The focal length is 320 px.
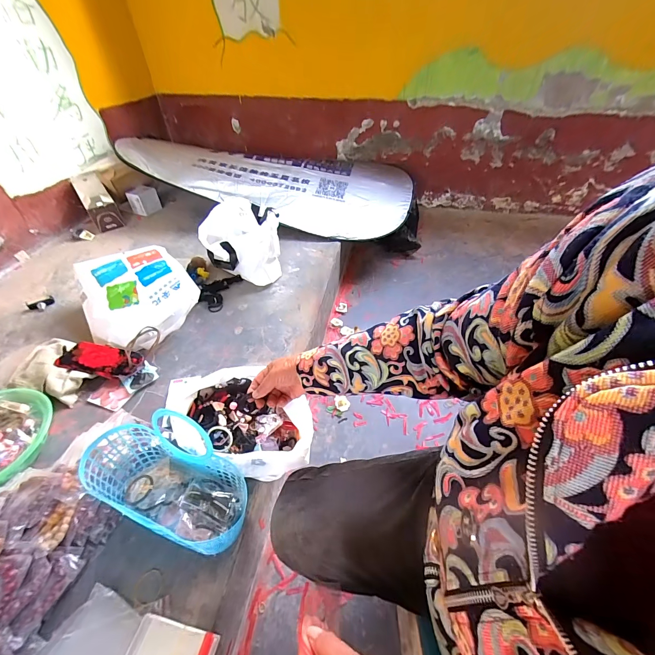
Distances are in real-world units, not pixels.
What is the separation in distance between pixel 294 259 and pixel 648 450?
1186 millimetres

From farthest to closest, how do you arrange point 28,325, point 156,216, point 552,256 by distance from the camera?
point 156,216, point 28,325, point 552,256

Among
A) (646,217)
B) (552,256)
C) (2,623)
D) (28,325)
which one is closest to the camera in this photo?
(646,217)

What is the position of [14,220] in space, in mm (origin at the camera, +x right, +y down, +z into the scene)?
(-1226, -420, 1235)

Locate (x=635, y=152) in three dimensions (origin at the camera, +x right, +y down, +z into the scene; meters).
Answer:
(1.511, -0.859, 1.547)

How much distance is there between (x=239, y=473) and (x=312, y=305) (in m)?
0.595

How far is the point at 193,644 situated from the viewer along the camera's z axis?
470mm

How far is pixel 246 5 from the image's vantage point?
1.776 metres

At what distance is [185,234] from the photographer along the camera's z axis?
55.88 inches

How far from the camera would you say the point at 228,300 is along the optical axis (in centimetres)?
104.6

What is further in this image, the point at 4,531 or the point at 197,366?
the point at 197,366

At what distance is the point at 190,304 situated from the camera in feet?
2.995

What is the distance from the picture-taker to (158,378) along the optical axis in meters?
0.824

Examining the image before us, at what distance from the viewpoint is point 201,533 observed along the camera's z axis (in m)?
0.515

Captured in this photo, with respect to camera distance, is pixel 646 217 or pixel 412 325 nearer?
pixel 646 217

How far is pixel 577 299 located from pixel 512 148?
75.87 inches

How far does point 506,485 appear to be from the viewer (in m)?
0.212

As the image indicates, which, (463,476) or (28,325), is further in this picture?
(28,325)

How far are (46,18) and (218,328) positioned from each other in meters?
1.582

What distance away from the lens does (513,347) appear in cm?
23.5

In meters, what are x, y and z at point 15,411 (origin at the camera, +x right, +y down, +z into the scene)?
(-0.685, 0.185, 0.692)

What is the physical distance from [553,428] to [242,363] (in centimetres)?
81.5

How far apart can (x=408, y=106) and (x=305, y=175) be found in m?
0.627
